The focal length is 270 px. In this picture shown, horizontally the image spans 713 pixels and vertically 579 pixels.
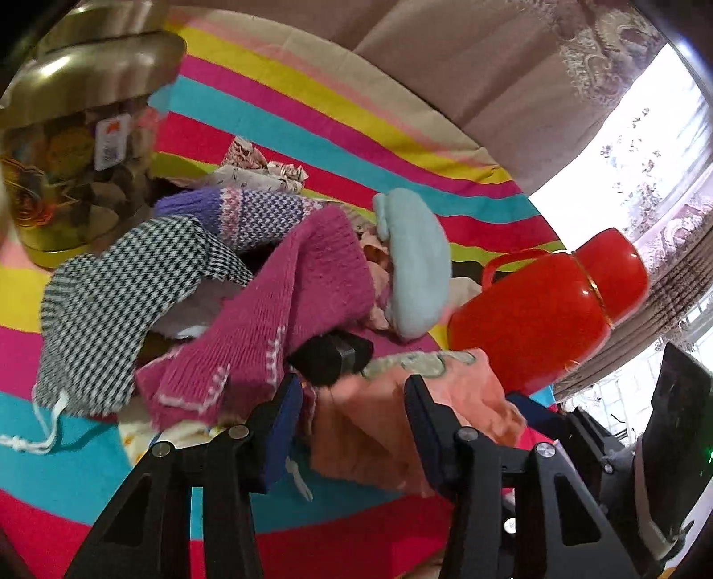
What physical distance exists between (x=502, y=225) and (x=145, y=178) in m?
0.557

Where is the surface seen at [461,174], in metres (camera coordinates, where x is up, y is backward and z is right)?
(0.267, -0.490, 0.224)

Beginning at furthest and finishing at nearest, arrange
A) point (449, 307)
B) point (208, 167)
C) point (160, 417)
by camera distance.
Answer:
point (449, 307), point (208, 167), point (160, 417)

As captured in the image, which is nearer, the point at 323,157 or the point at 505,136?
the point at 323,157

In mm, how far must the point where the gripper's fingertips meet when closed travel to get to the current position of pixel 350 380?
15

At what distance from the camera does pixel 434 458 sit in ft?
0.231

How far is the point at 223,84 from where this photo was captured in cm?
24.4

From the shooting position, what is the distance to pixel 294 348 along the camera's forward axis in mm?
136

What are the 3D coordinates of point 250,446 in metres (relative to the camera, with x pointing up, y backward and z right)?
(-0.042, -0.070, -0.030)

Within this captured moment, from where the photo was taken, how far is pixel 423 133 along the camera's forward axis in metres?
0.428

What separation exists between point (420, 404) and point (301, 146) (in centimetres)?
35.6

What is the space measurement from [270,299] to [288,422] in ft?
0.174

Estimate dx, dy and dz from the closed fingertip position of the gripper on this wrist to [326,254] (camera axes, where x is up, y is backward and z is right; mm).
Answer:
(61, -12, -13)

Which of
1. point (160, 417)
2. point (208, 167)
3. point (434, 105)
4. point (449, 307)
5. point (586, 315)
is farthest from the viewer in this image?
point (434, 105)

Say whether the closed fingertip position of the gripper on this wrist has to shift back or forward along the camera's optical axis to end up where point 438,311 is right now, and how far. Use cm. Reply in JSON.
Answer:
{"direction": "forward", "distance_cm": 7.2}

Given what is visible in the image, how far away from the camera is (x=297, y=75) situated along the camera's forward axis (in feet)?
0.956

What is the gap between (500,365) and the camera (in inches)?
8.78

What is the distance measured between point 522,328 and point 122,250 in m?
0.277

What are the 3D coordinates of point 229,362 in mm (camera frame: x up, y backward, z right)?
(-24, -104, -51)

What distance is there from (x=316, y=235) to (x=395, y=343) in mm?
111

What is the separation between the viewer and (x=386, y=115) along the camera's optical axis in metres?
0.384

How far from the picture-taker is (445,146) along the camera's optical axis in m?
0.458

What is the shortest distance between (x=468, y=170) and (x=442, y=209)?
0.431 ft

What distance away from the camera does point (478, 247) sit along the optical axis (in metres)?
0.460

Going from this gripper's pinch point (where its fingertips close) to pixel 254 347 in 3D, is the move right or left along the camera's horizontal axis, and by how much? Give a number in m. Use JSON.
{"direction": "left", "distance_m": 0.041}

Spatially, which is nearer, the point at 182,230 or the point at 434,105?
the point at 182,230

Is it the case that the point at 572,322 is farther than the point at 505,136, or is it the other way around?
the point at 505,136
